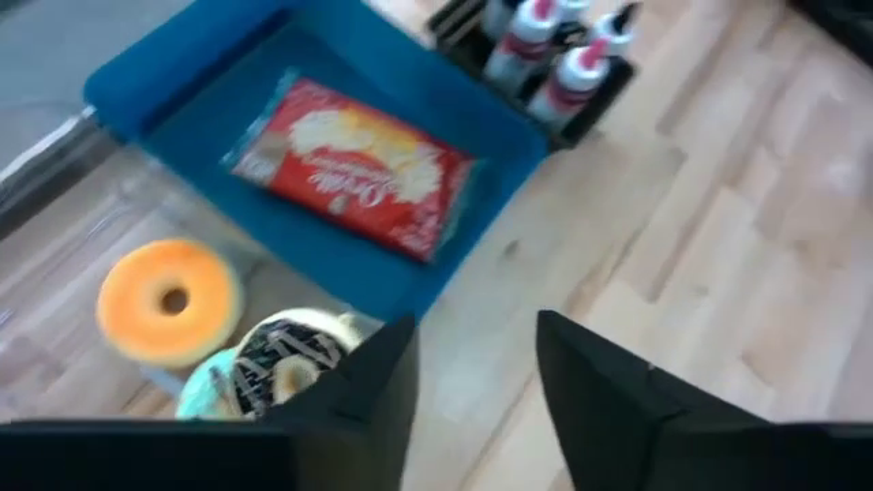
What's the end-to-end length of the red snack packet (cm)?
The estimated length of the red snack packet is 16.6 centimeters.
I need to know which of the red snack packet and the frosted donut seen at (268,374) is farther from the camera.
Of the red snack packet and the frosted donut seen at (268,374), the more distant from the viewpoint is the red snack packet.
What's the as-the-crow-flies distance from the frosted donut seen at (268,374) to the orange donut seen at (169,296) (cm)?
A string stretched from the frosted donut seen at (268,374) to the orange donut seen at (169,296) would measure 10.1 centimeters.
